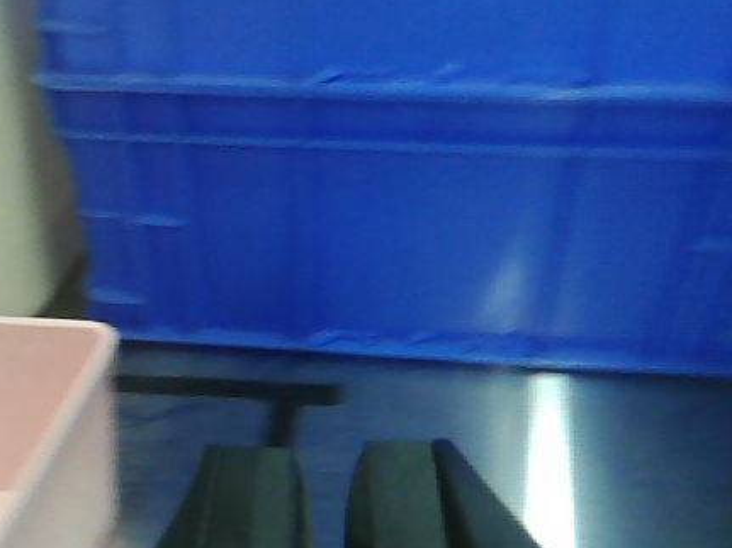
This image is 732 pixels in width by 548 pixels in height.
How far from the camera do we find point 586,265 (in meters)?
0.464

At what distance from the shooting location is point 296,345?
491 mm

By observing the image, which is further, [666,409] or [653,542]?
[666,409]

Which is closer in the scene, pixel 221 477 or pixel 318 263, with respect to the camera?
pixel 221 477

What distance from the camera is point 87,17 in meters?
0.401

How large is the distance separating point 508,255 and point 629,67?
0.116 m

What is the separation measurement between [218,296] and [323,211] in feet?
0.288

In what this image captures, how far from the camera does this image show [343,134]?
42.9cm

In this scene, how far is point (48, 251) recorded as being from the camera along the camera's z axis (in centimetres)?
51.7

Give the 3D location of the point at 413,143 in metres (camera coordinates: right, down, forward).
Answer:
(0.024, -0.066, 0.428)

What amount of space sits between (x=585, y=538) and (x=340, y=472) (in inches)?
4.58

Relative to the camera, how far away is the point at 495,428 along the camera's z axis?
444mm

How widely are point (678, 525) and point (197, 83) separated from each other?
0.309 metres

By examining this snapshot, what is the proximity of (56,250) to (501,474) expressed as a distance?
306 millimetres

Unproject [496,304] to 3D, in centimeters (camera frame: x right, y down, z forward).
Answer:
(7.4, 1.7, 48.3)

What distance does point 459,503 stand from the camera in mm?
107

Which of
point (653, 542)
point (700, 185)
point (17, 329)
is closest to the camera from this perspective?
point (17, 329)

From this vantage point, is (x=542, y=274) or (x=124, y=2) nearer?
(x=124, y=2)

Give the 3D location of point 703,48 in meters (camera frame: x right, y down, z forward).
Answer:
(0.153, -0.103, 0.395)

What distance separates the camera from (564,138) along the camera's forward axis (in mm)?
422

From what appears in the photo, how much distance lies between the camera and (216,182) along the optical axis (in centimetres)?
45.0

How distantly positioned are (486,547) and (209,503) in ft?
0.109

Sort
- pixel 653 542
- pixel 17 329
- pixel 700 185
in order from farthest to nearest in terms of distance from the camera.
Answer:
pixel 700 185, pixel 653 542, pixel 17 329
